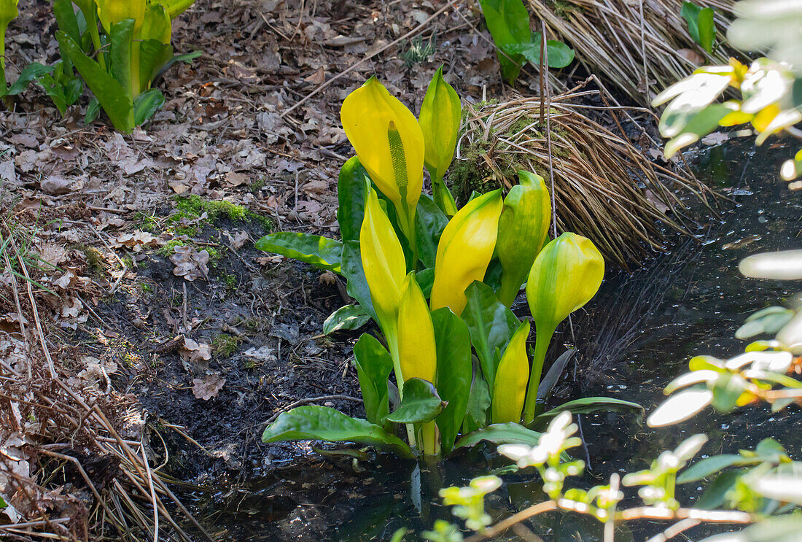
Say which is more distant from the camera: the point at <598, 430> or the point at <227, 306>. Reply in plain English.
The point at <227, 306>, it's more distant.
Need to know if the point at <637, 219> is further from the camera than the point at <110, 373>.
yep
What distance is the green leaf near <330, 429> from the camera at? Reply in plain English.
Around 93 cm.
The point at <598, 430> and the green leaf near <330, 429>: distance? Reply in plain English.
Roughly 32 cm in a straight line.
